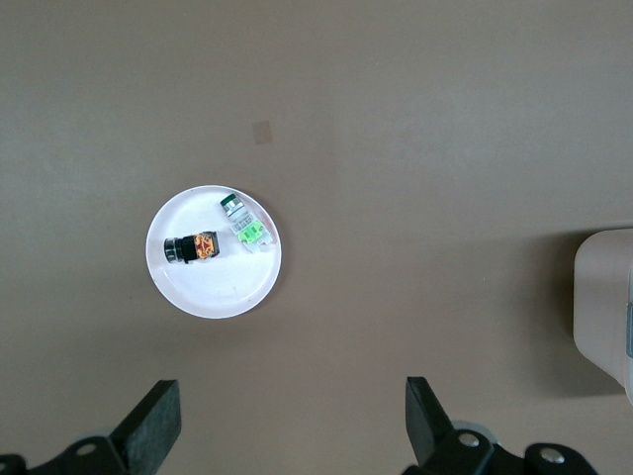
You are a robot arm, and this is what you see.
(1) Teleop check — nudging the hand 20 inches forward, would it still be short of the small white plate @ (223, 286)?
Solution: no
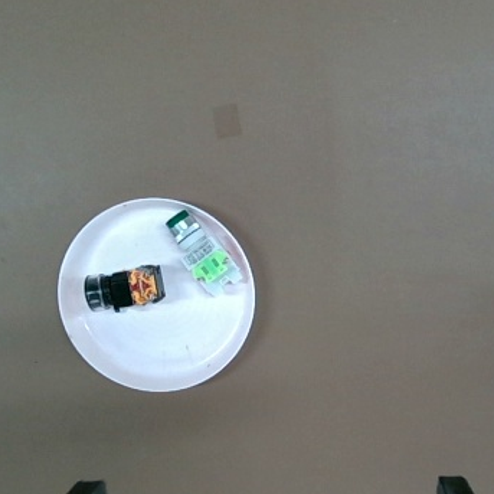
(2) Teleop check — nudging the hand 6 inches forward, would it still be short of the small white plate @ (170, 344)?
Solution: yes
